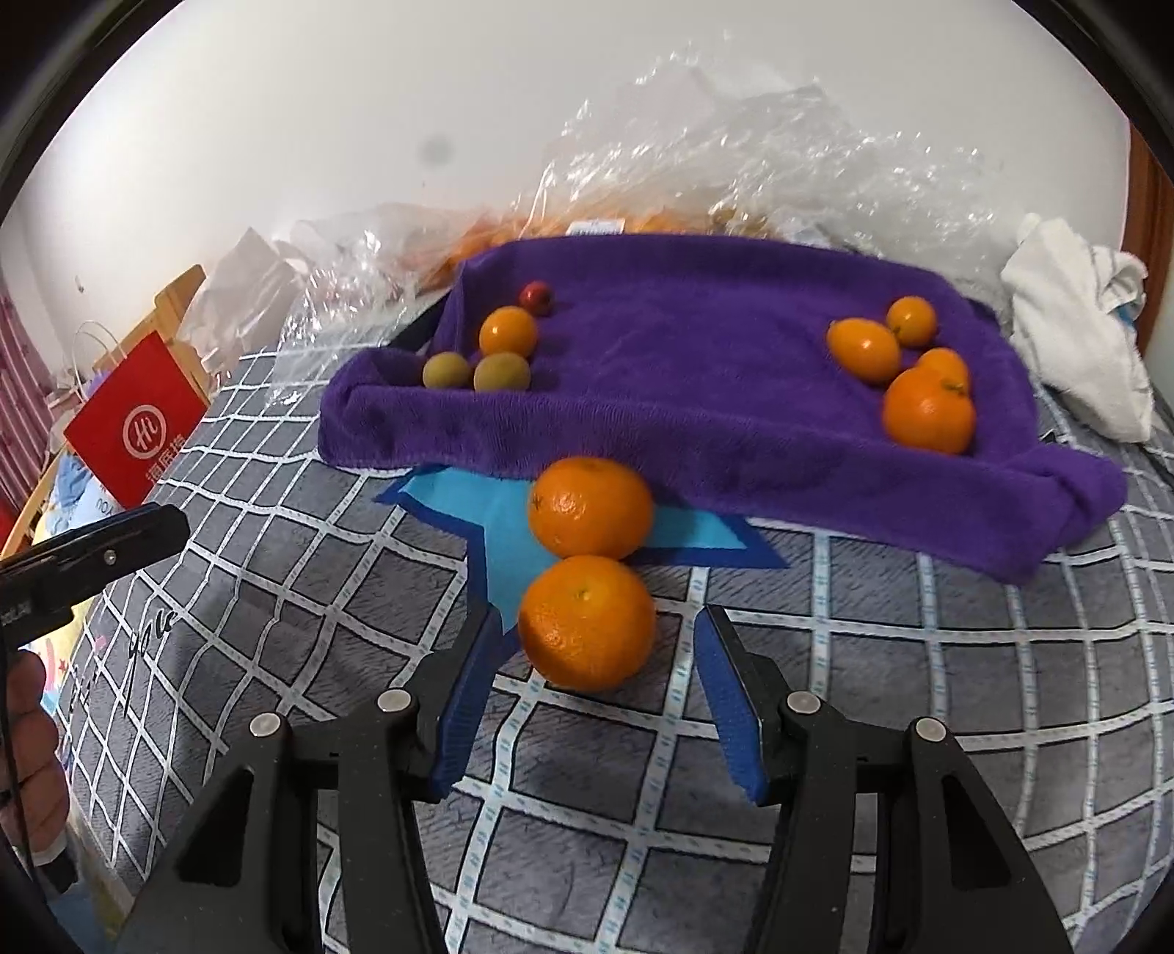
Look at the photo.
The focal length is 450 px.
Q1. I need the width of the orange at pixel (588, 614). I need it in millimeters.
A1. ~38 mm

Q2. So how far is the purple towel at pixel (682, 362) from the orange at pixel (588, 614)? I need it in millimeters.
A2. ~153 mm

